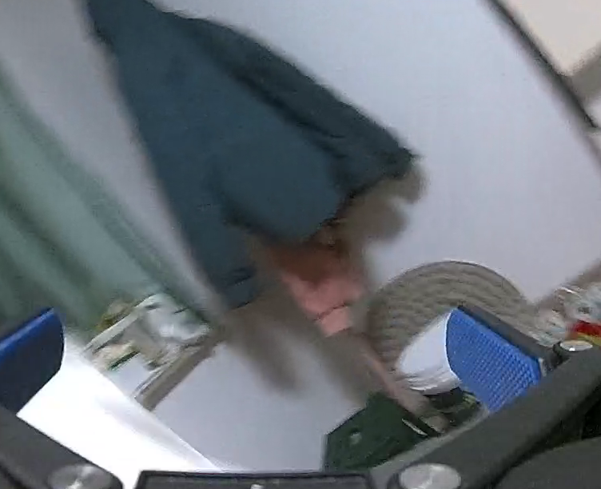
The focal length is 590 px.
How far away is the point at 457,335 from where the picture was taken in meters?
0.128

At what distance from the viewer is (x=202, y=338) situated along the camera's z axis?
1.447 metres

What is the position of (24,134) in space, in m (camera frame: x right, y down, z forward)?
(-0.713, -0.272, 1.398)

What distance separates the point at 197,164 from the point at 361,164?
0.437m

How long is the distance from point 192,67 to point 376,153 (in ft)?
1.696

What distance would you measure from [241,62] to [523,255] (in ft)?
3.137

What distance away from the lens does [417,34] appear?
5.012ft

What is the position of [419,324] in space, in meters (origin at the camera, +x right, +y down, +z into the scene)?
(0.355, 0.243, 1.750)

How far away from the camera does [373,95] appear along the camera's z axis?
1622 millimetres

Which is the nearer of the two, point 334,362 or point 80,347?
point 80,347

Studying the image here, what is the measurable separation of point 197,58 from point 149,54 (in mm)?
119

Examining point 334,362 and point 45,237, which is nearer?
point 45,237

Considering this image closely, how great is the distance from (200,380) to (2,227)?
0.695 meters

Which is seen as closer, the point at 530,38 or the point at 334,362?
the point at 530,38

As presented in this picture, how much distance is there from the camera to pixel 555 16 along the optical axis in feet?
4.337

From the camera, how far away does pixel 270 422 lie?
1.515m

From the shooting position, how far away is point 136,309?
140.5 centimetres

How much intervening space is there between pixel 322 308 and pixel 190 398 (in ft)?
1.283

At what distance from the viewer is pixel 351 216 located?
1756mm

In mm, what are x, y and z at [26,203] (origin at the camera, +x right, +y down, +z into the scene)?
(-712, -94, 1431)

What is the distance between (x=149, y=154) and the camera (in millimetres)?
1338
